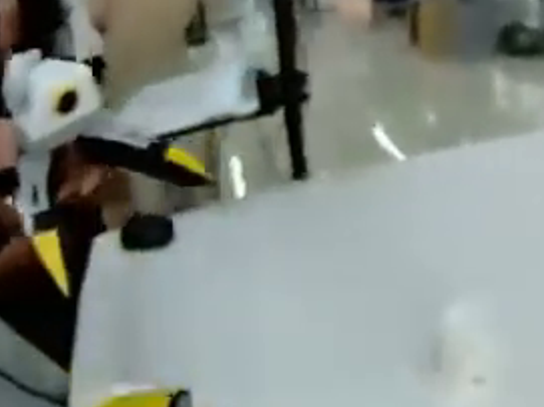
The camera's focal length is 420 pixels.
| camera depth of the single pale cup seen at (460, 341) (cm) | 32 |
| the dark stand seen at (290, 25) camera depth (cm) | 75 |
| the spot at pixel (536, 107) z distance from camera (cm) | 317 |
| farther item, the spot at pixel (131, 27) vs the spot at pixel (410, 335) | spot at pixel (131, 27) |
| the spot at pixel (410, 75) distance from lens (cm) | 426 |
| nearer of the spot at pixel (476, 107) and the spot at pixel (231, 283) | spot at pixel (231, 283) |
| measured depth of the spot at pixel (542, 257) (cm) | 45 |
| 3D dist the single pale cup seen at (460, 341) to the spot at pixel (410, 75) (cm) | 440 |
